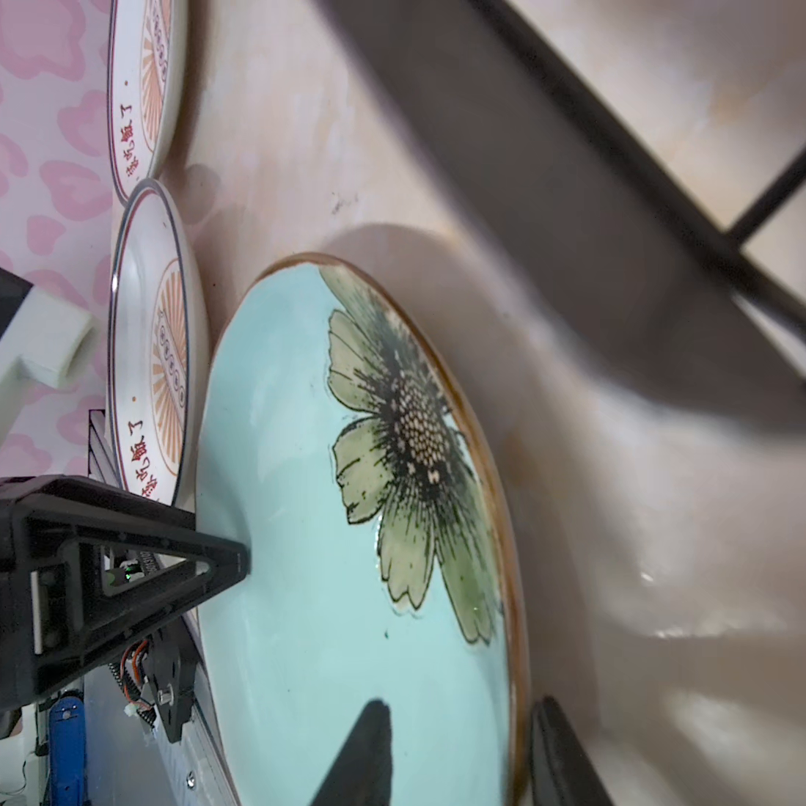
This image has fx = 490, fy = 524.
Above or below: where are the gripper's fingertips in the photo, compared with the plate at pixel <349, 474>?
Below
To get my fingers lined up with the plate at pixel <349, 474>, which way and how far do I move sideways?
3.5cm left
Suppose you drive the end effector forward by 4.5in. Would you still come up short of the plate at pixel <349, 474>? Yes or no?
No
